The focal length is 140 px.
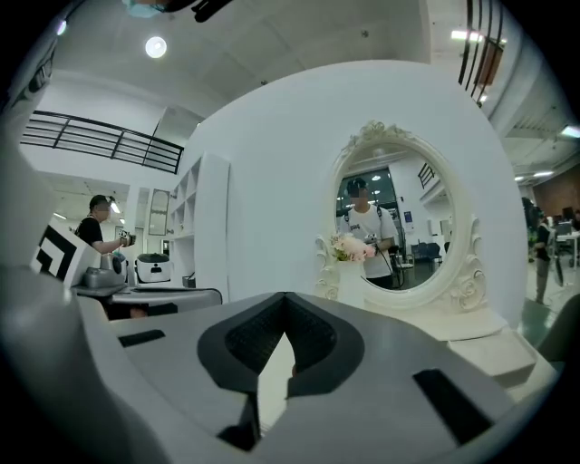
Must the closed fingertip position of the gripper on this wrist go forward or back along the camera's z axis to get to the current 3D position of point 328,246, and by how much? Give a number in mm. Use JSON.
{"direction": "forward", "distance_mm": 408}

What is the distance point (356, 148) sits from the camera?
0.468m

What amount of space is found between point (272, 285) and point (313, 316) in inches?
27.34

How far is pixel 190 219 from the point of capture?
0.973 m

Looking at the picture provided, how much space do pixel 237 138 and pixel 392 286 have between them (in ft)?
4.876

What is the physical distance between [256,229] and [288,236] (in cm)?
24.4

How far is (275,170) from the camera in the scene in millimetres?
758

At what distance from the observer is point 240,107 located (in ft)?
3.841

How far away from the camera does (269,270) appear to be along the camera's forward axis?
726mm

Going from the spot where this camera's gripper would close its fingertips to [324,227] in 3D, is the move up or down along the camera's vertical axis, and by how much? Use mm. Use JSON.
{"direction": "up", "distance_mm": 57}

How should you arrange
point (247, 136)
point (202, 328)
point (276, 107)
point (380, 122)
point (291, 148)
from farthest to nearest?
point (247, 136), point (276, 107), point (291, 148), point (380, 122), point (202, 328)

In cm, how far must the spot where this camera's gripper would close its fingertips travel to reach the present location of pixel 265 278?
68.7

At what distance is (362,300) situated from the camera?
0.365m

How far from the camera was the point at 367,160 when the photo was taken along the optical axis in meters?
0.485

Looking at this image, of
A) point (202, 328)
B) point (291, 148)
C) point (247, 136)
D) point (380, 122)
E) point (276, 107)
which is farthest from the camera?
point (247, 136)

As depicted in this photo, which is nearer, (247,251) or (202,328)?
(202,328)

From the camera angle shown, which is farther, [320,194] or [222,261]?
[222,261]

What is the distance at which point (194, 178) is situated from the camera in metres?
1.013

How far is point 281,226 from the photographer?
702 millimetres

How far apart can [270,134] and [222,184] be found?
52.6 cm

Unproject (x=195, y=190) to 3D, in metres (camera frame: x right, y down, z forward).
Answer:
(-0.702, -0.280, 0.894)

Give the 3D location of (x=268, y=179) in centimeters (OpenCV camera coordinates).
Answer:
(-11.9, -28.5, 78.1)

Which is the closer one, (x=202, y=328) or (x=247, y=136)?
(x=202, y=328)

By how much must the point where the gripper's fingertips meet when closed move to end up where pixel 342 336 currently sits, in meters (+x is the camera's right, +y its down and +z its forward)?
(0.030, -0.005, -0.058)

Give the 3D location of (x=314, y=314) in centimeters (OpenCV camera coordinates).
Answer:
(1.5, 5.1, 7.2)

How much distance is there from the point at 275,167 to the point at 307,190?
28.2cm

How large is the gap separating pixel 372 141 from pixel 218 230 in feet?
3.405
